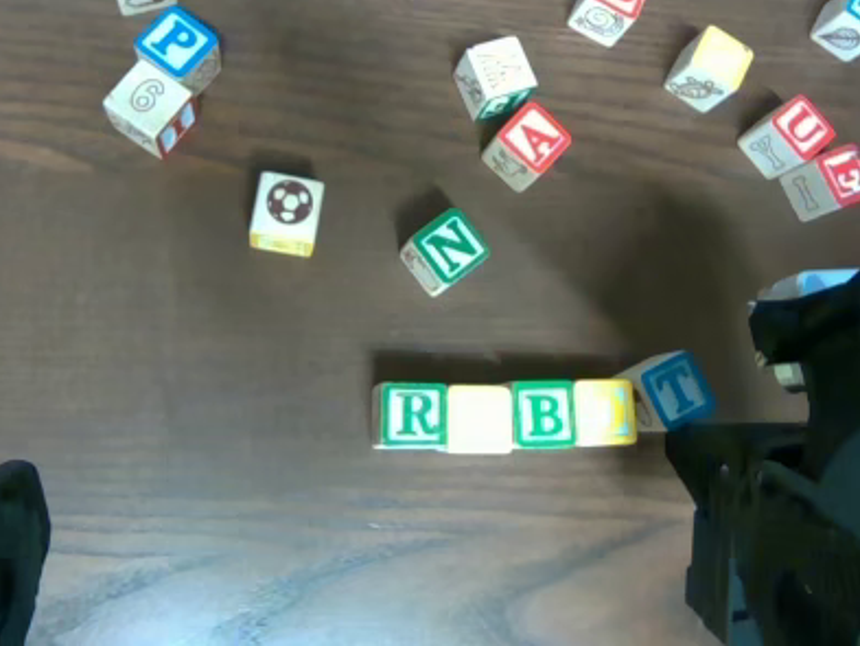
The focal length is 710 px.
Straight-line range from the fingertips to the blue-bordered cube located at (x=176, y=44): 29.5 centimeters.
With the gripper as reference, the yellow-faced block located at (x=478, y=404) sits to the right.
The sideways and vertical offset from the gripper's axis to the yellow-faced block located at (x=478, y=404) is 4.4 centimeters to the right and 13.1 centimeters down.
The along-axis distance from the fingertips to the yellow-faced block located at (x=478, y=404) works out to 18.8 centimeters.
